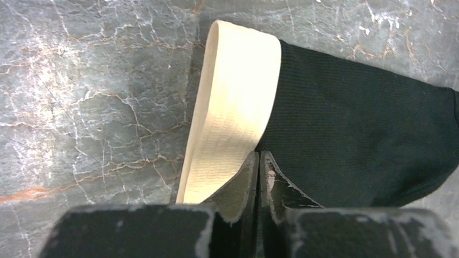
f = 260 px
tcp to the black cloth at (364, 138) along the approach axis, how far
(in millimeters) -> 35
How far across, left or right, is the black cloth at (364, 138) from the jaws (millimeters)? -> 77 to the right
